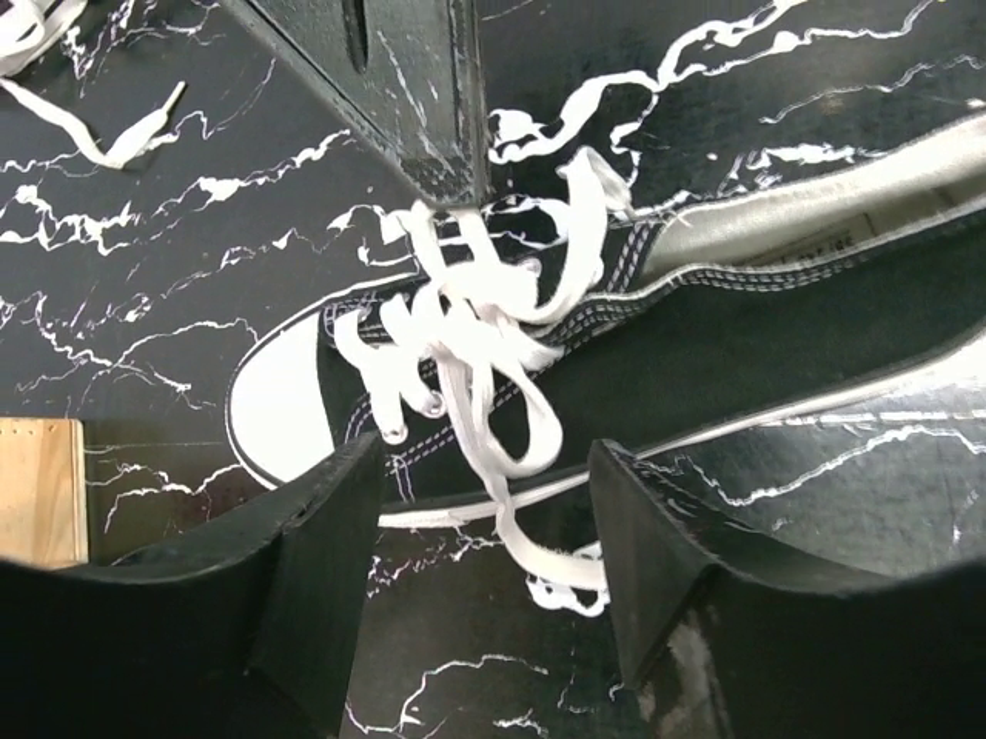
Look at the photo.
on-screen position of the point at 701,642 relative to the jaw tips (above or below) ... Below.
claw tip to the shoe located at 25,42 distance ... 40.4 cm.
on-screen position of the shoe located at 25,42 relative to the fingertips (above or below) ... Above.
